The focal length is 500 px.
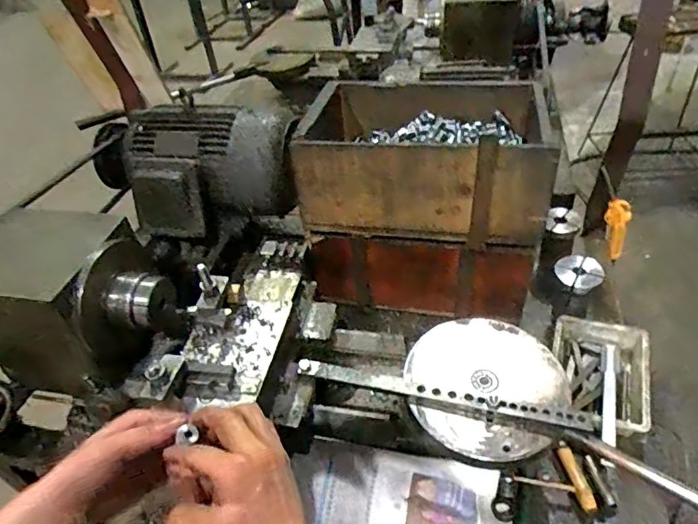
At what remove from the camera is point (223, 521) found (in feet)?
1.033

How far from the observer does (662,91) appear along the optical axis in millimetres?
2289

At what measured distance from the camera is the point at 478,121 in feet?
2.728

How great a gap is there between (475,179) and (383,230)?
0.160m

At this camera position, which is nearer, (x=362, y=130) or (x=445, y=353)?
(x=445, y=353)

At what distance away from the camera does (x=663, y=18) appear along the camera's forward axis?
2.456ft

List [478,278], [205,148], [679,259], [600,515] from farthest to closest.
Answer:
[679,259], [205,148], [478,278], [600,515]

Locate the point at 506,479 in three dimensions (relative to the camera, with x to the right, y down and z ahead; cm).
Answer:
(20.1, 27.6, 63.7)

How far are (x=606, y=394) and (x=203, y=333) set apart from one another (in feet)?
1.751

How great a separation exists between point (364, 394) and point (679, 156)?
8.089 feet

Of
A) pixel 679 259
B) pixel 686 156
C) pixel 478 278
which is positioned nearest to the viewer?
pixel 478 278

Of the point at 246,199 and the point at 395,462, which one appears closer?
the point at 395,462

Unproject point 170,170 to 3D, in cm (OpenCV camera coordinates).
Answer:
(-29.2, -14.9, 81.5)

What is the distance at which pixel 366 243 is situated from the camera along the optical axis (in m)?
0.784

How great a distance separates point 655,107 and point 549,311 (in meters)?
2.053

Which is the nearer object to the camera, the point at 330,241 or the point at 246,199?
the point at 330,241

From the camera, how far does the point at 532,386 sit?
59.5 centimetres

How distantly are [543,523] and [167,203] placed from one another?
74.1 centimetres

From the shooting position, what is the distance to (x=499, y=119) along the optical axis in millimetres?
829

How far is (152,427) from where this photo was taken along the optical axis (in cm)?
39.4

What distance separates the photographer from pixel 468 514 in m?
0.597

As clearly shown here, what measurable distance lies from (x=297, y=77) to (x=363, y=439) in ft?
4.023

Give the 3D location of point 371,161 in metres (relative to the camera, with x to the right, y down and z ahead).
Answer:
(0.031, -0.136, 0.678)
